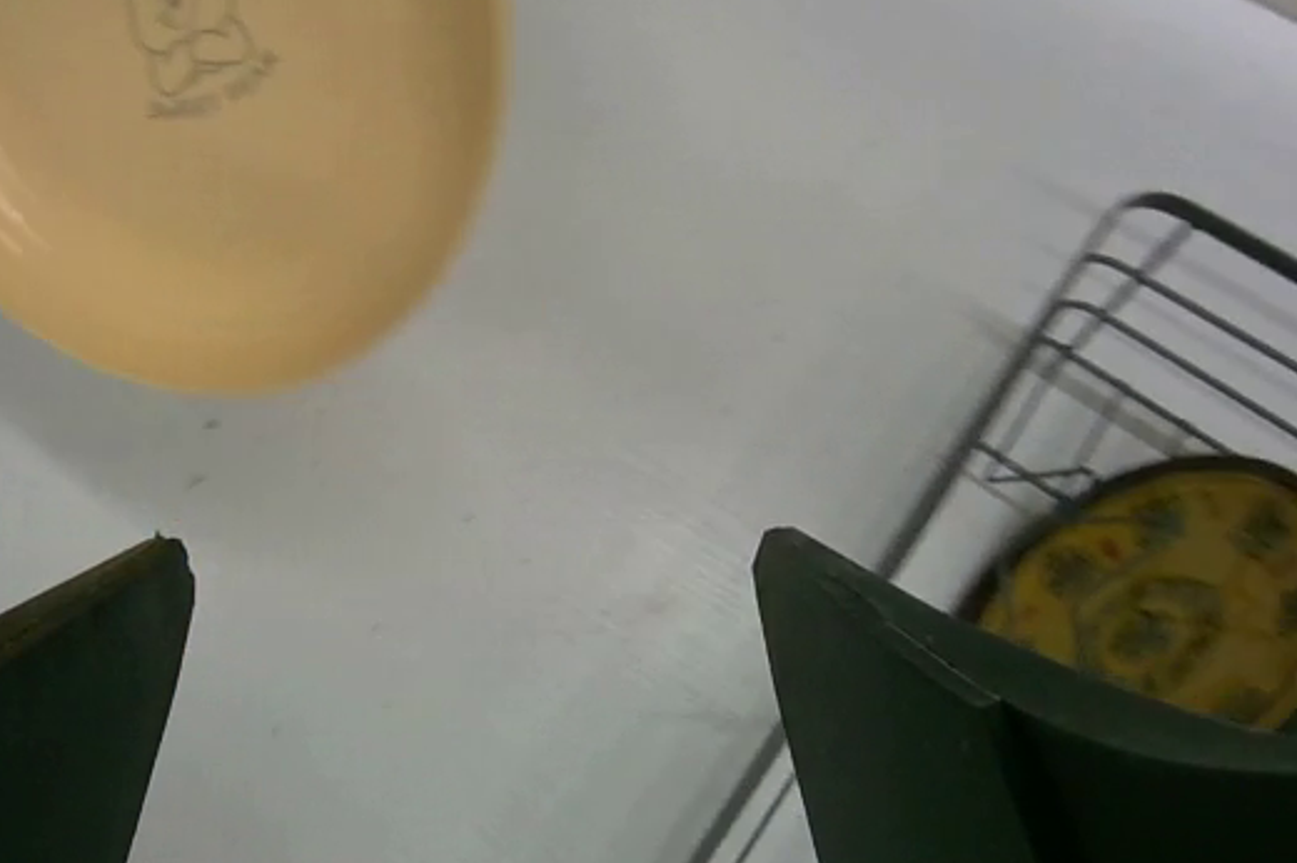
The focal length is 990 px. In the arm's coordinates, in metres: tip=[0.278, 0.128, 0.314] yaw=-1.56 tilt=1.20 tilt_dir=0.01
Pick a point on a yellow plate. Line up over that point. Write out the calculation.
Yellow plate: pixel (1163, 582)
Where the gripper would land: (512, 690)
Gap right in the image ≈ 0.239 m
Gap up in the image ≈ 0.028 m
Image right, in the arm's axes = (cos(yaw), sin(yaw)) = (cos(-1.56), sin(-1.56)) = (0.011, -1.000)
Image up, in the arm's axes = (-sin(yaw), cos(yaw)) = (1.000, 0.011)
Move = gap right × image right + gap up × image up = 0.239 × (0.011, -1.000) + 0.028 × (1.000, 0.011) = (0.031, -0.239) m
Target = tip + move = (0.278, 0.128) + (0.031, -0.239) = (0.309, -0.111) m
Distance to move = √(0.031² + (-0.239)²) = 0.241 m
Lined up before the move (within 0.02 m)? 0.241 ≥ 0.02, so no
